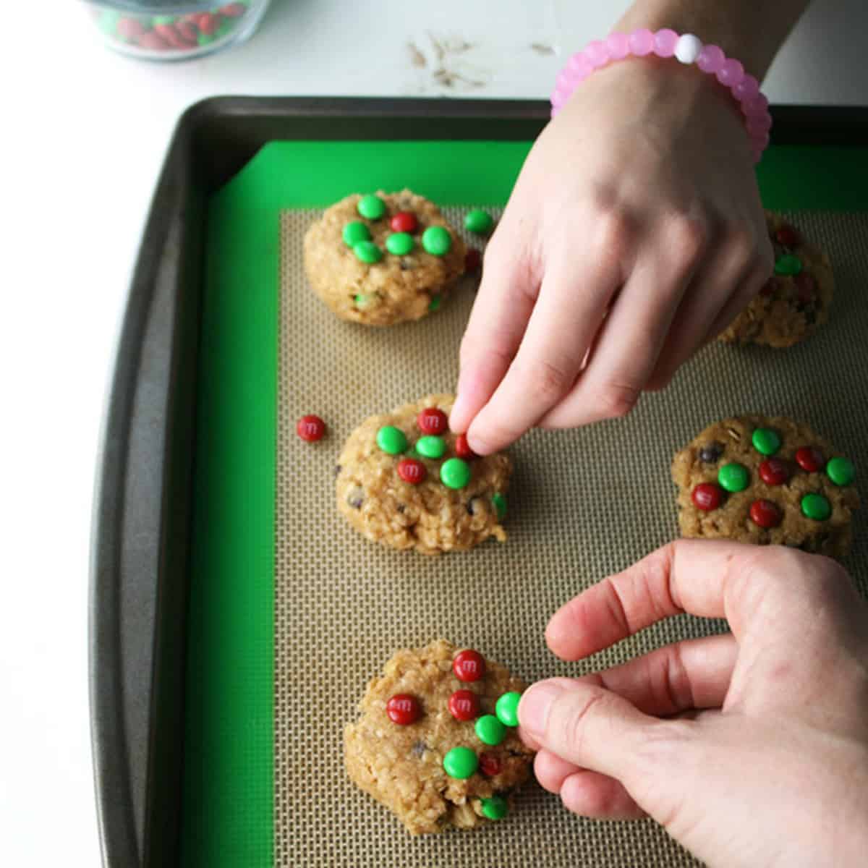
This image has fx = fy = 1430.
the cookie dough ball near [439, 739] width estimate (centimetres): 7
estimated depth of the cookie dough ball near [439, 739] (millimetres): 501
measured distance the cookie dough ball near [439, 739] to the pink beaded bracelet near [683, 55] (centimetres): 25
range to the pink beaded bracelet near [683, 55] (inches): 19
